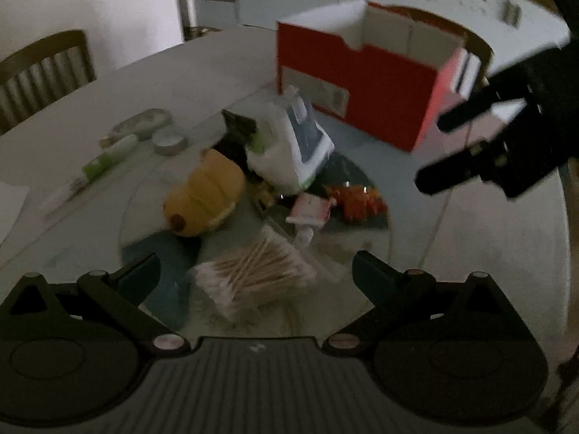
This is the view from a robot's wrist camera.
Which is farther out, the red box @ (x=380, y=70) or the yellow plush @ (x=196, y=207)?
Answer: The red box.
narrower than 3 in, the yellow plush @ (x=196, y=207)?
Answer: Yes.
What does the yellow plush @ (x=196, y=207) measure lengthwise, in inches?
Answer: Approximately 2.9 in.
